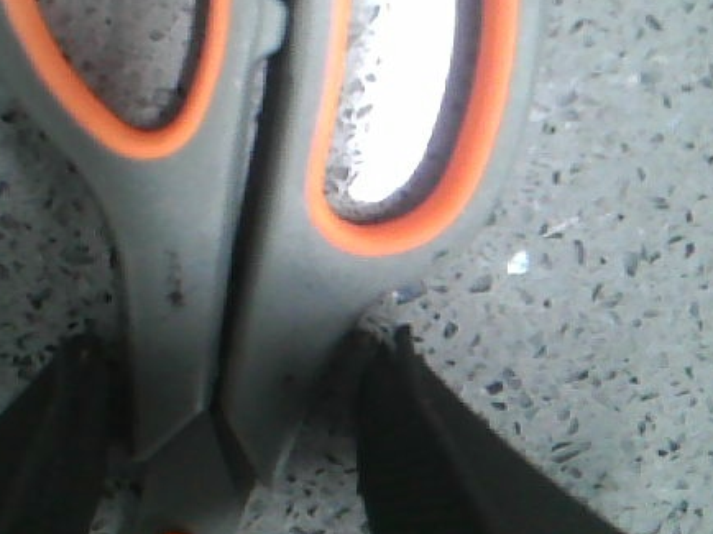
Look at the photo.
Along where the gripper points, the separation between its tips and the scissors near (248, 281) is 5 millimetres.
